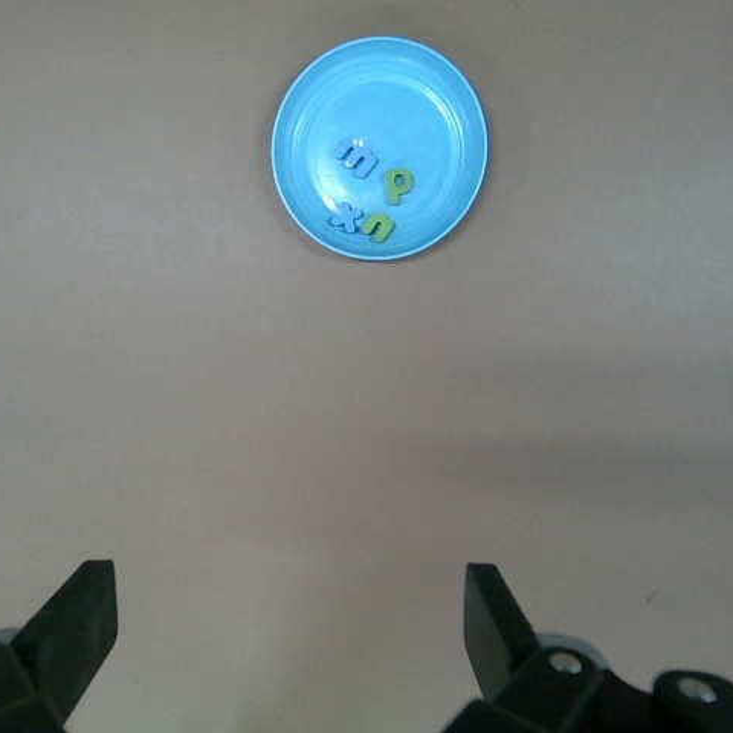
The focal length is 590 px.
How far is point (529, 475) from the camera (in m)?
0.603
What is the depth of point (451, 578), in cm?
62.3
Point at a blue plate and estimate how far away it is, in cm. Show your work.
Position in the image: (452, 115)
Edges: (379, 37), (379, 260)
Span in the image = 260 - 37 = 223 px
Physical span ≈ 20.0 cm
Depth = focal length × physical span / span in the image = 590 × 20.0 / 223 = 52.9 cm
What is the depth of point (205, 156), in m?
0.576
